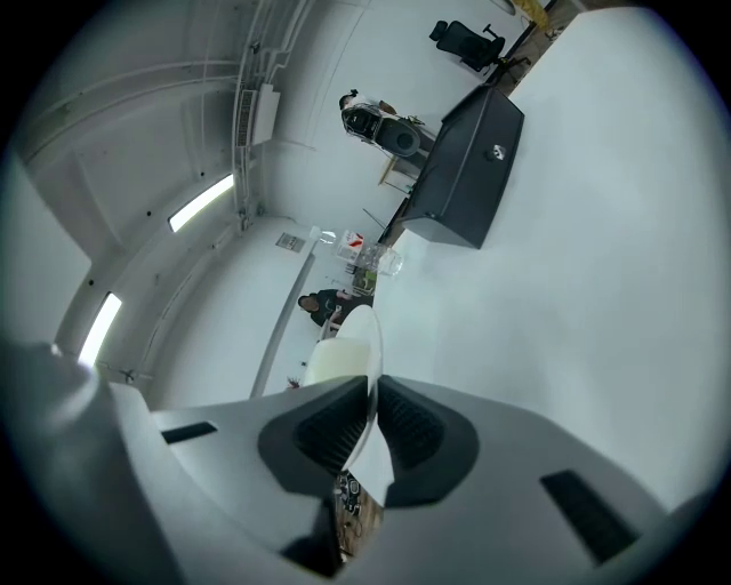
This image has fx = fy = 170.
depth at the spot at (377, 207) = 3.18 m
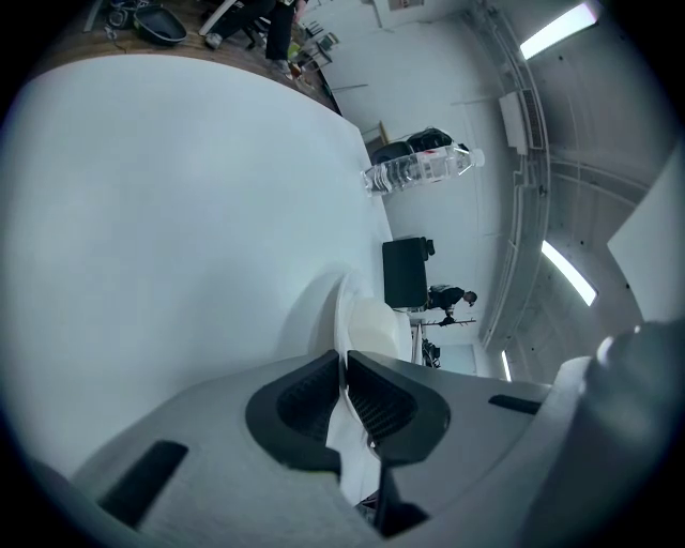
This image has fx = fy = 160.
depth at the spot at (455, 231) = 2.72 m
